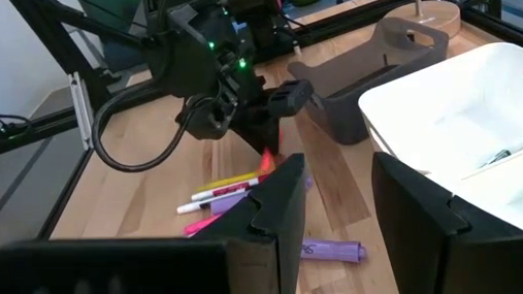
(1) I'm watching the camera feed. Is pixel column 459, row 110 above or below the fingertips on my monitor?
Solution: above
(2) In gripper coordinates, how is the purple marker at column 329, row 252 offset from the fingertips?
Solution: 0.6 cm to the right, then 17.7 cm down, then 14.7 cm forward
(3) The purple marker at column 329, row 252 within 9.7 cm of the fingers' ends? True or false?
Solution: false
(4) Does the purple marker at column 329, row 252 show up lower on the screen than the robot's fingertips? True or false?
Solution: true
